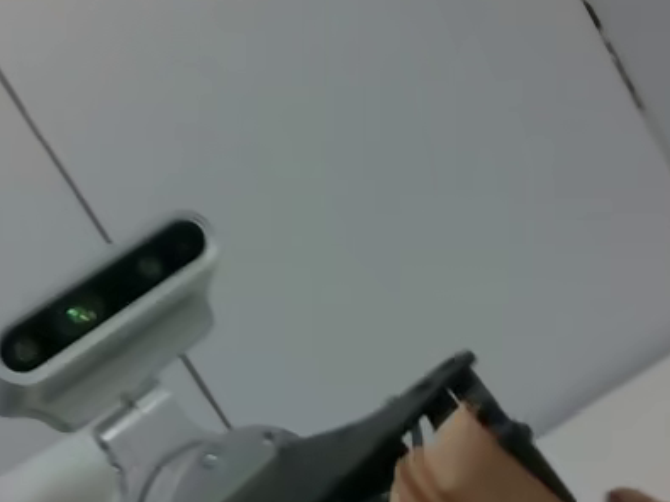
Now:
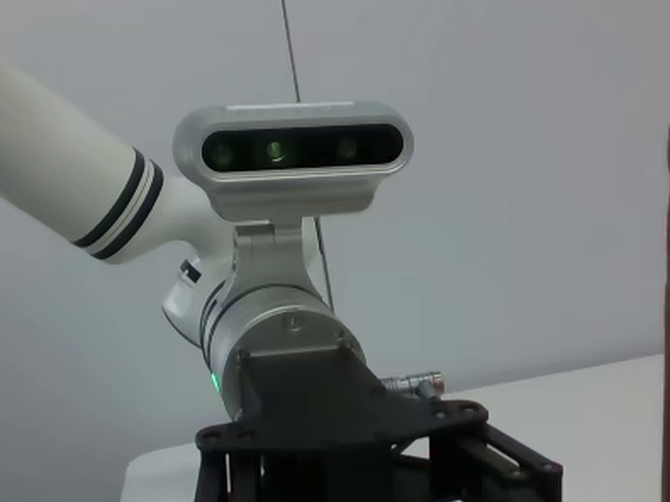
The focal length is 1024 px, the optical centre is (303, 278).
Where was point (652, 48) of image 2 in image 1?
[482, 78]
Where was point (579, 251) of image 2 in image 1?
[491, 313]
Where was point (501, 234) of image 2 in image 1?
[404, 330]
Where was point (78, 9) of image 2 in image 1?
out of view
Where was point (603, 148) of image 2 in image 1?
[472, 200]
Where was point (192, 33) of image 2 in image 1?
out of view
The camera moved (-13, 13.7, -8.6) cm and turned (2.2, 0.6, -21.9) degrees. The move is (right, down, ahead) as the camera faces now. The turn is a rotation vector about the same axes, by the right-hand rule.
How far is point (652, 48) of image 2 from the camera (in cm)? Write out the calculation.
In image 1: (482, 78)
Lens distortion: small
Corrected for the turn = (482, 78) rotated by (-2.2, -0.6, 21.9) degrees = (524, 196)
Disparity in y = 196 - 48 = 148 px
Pixels from centre = 196 - 278 = -82 px
Depth = (focal length × move down - pixels from centre × move ahead) / disparity = (1024 × 13.7 - (-82) × (-8.6)) / 148 = (14028.8 - 705.2) / 148 = 13323.6 / 148 = 90.0 cm
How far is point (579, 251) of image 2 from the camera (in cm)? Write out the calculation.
In image 1: (491, 313)
Lens distortion: small
Corrected for the turn = (491, 313) rotated by (-2.2, -0.6, 21.9) degrees = (447, 417)
Disparity in y = 417 - 251 = 166 px
Pixels from centre = 417 - 278 = 139 px
Depth = (focal length × move down - pixels from centre × move ahead) / disparity = (1024 × 13.7 - 139 × (-8.6)) / 166 = (14028.8 - (-1195.4)) / 166 = 15224.2 / 166 = 91.7 cm
